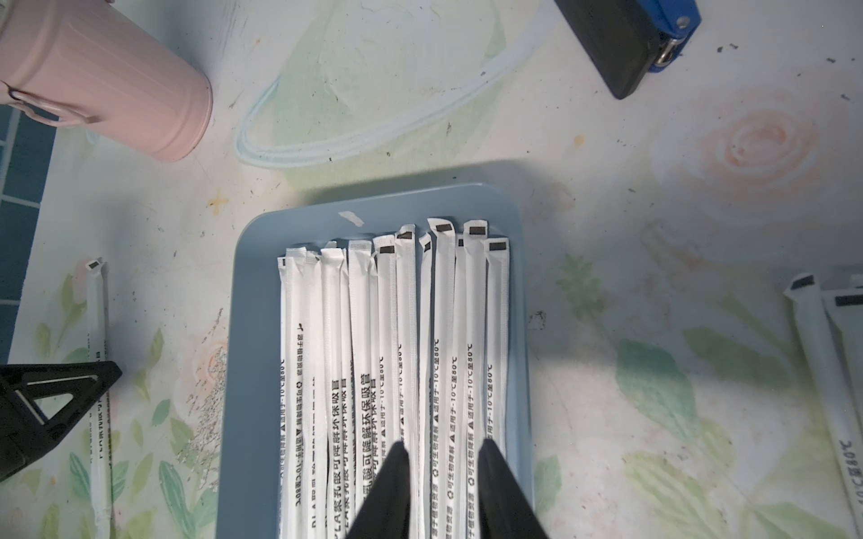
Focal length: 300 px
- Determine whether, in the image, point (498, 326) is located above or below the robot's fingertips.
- Point (498, 326) appears above the robot's fingertips in the image.
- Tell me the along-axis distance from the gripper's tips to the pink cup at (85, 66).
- Approximately 19 centimetres.
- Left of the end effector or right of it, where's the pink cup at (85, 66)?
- Left, that's it.
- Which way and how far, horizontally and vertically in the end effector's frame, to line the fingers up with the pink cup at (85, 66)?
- Shift 25 centimetres left and 12 centimetres up.
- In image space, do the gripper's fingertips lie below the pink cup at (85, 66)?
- Yes.
